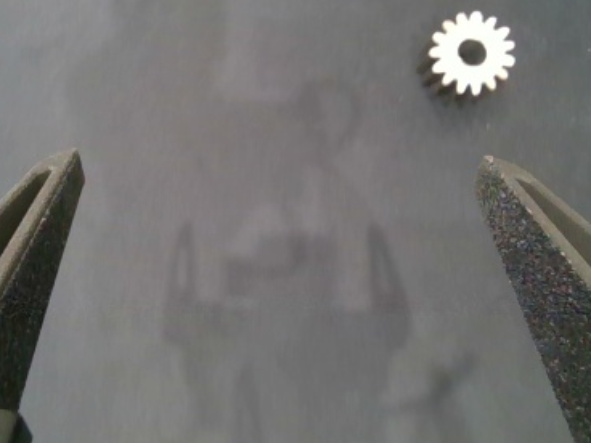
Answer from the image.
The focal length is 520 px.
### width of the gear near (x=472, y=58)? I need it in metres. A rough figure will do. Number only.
0.04

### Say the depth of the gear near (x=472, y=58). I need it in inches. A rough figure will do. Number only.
11

